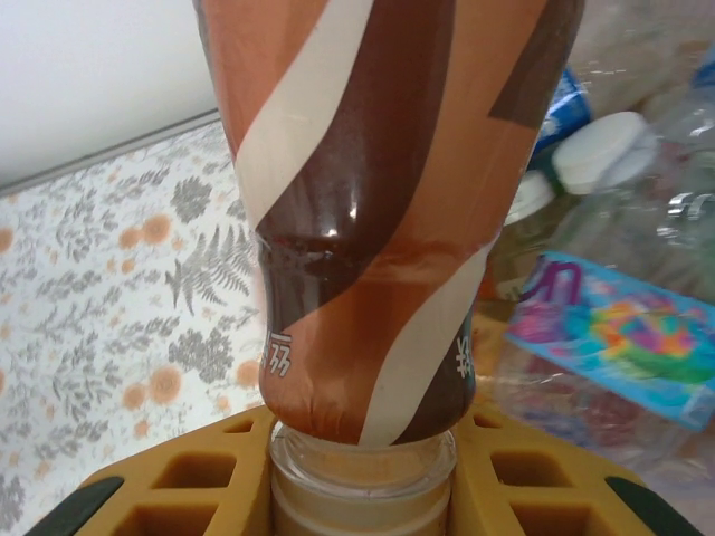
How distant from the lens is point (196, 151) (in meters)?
0.57

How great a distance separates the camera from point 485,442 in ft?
0.24

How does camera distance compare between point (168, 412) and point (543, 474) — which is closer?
point (543, 474)

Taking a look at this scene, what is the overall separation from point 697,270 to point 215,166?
20.60 inches

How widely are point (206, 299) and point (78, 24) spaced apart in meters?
0.33

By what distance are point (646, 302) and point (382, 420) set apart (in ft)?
0.38

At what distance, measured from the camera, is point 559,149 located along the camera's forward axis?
0.21 m

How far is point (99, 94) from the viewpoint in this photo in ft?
1.84

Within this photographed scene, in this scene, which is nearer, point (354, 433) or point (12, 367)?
point (354, 433)

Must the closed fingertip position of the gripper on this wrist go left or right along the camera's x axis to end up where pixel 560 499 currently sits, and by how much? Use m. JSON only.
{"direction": "right", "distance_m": 0.027}

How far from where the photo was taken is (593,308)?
0.481 ft

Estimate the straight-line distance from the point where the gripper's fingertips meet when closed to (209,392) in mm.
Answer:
432

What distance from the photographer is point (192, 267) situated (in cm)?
52.7

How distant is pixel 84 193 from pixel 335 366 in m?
0.67

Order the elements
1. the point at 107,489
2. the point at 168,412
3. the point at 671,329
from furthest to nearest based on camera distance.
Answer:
the point at 168,412 → the point at 671,329 → the point at 107,489

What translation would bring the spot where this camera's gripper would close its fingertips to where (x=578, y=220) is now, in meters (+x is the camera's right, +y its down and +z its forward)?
(0.085, -0.052, 0.077)

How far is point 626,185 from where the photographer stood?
17.0 cm

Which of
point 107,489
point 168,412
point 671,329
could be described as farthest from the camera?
point 168,412

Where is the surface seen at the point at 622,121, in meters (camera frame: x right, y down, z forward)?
(0.117, -0.065, 0.193)

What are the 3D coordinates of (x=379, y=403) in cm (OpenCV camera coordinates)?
(0.3, 2.0, 6.4)

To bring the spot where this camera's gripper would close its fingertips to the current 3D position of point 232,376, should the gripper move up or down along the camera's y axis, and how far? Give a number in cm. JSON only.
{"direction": "down", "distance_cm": 8.5}

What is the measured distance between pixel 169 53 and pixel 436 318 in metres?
0.58

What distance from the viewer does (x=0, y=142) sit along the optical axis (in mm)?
613

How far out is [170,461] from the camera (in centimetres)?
7.0

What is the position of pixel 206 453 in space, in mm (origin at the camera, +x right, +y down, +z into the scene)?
(-25, 31, 71)

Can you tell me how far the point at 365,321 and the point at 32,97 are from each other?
67.6 cm

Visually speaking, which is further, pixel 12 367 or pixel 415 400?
pixel 12 367
